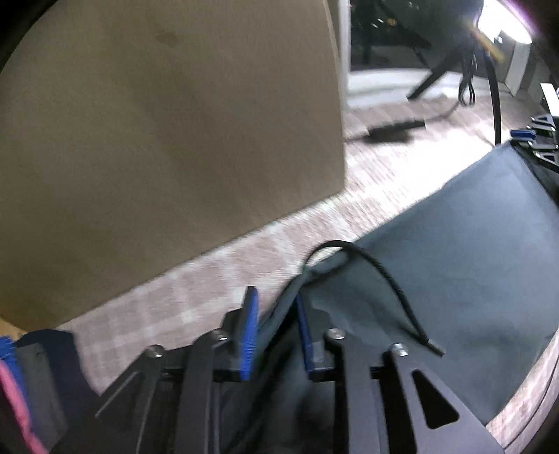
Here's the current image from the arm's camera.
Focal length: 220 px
Estimate depth: the black drawcord seen at <384, 276>.

150 millimeters

What's the length of the vector from the black drawcord seen at <384, 276> to point <436, 350>?

79 millimeters

How far does point <411, 263> lie from the point of view of this shot?

156 millimeters

how far away is point <198, 371> from point <401, 261>

167 millimeters

How much extra depth does point <332, 203> have over point <418, 240>?

57 millimeters

Please report the distance between the lens and point <436, 350>.

114 millimeters

Point <401, 261> — depth?

159 millimeters

Calculate the distance from point <332, 203> to point <411, 263>.

102 millimeters

